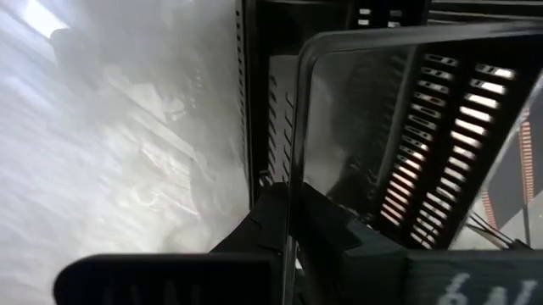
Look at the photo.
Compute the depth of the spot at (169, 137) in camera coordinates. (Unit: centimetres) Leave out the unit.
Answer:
19.3
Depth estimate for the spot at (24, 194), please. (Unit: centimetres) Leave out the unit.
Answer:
17.2
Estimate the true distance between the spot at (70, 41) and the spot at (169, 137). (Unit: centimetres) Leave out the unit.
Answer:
7.7
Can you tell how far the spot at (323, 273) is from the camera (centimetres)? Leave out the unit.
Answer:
7.0
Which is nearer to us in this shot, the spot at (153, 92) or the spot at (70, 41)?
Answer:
spot at (70, 41)
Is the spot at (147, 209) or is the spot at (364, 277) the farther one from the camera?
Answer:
spot at (147, 209)
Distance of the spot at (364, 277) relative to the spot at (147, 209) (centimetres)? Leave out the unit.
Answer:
19.7
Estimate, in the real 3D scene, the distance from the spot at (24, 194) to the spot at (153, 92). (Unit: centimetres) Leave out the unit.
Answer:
10.4
